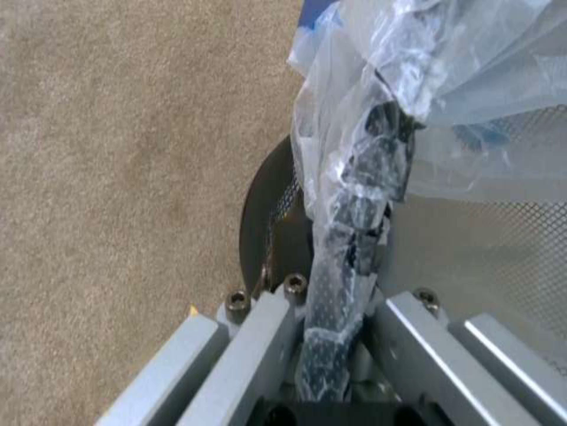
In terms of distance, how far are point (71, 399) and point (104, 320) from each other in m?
0.07

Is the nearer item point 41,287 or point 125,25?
point 41,287

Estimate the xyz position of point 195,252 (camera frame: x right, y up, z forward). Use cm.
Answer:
(-11.3, -3.6, 36.6)

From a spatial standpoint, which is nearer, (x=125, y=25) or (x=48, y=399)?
(x=48, y=399)

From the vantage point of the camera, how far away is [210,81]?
384mm

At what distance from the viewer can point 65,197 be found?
347mm

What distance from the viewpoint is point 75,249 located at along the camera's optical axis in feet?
1.12

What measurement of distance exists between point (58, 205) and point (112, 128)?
94 millimetres

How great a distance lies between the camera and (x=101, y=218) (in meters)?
0.35

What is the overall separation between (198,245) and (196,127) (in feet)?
0.38

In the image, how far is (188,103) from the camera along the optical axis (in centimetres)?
37.8

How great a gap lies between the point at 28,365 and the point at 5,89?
254 millimetres

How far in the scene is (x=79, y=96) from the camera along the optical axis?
0.36 m

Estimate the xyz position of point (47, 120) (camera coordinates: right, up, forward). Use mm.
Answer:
(-297, 88, 354)

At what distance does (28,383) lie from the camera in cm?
32.4

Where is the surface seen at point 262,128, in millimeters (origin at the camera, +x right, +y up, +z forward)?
(-29, 88, 390)

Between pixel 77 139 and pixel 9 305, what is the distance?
16.5cm

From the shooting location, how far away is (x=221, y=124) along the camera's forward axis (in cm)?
38.2

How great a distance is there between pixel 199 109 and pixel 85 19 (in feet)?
0.56

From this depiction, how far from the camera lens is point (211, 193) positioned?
37.4 cm
